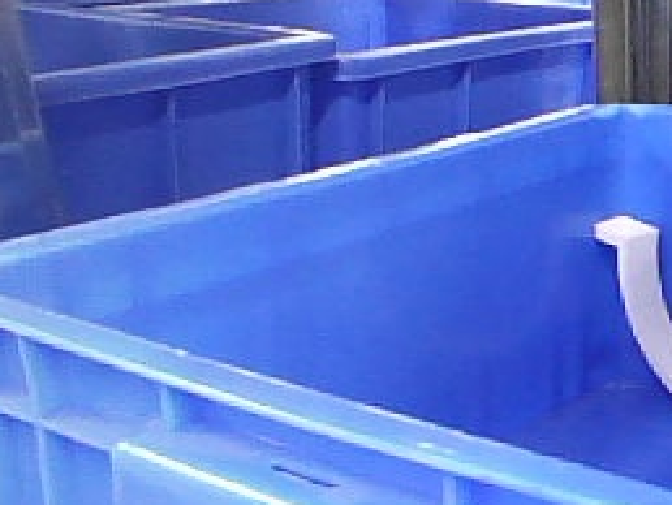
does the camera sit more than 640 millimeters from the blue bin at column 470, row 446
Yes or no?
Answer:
No
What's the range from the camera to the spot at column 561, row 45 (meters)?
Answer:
Close to 0.958 meters.
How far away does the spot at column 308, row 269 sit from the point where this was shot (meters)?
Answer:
The spot at column 308, row 269 sits about 0.506 meters away.
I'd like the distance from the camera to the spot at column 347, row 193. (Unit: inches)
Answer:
Approximately 20.3 inches.
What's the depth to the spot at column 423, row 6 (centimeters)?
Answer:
Estimated at 123.1 centimeters.
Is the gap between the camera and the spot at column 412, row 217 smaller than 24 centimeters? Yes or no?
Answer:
No
